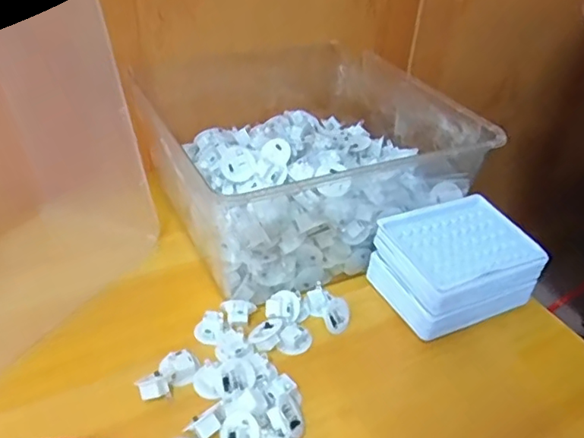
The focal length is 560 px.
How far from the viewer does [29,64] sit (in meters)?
0.58

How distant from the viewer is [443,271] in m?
0.49

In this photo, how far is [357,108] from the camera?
29.37 inches

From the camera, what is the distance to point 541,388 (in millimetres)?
485

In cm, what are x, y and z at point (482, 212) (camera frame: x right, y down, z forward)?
(18.9, -0.6, 55.5)

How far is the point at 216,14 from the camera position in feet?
2.15

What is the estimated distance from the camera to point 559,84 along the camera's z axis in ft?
3.30

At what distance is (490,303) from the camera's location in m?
0.50

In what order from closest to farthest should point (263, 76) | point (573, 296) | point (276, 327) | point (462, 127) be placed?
point (276, 327)
point (462, 127)
point (263, 76)
point (573, 296)

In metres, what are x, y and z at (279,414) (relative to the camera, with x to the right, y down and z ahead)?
(-0.010, 0.146, 0.421)

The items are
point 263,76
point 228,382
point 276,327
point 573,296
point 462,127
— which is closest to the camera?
point 228,382

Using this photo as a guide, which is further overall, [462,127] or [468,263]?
[462,127]

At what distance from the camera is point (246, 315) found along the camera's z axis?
19.80 inches

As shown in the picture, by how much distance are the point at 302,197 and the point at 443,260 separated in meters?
0.14

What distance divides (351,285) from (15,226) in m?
0.36

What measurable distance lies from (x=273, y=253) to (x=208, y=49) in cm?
30.1

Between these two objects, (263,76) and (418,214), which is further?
(263,76)

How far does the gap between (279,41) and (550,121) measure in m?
0.63

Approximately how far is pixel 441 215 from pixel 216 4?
0.35 metres

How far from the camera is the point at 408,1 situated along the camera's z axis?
743mm

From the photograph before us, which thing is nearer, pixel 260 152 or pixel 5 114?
pixel 260 152

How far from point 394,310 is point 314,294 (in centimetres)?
7.9

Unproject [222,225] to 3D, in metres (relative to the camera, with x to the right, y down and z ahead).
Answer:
(-0.065, 0.006, 0.525)
